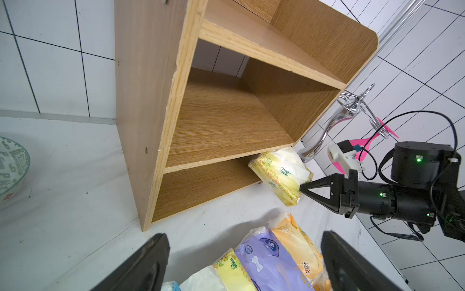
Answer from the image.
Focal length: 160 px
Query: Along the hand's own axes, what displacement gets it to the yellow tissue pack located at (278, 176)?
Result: 8.0 cm to the right / 11.7 cm down / 21.3 cm forward.
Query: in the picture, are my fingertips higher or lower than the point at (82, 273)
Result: Higher.
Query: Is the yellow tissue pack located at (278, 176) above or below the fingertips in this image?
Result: Above.
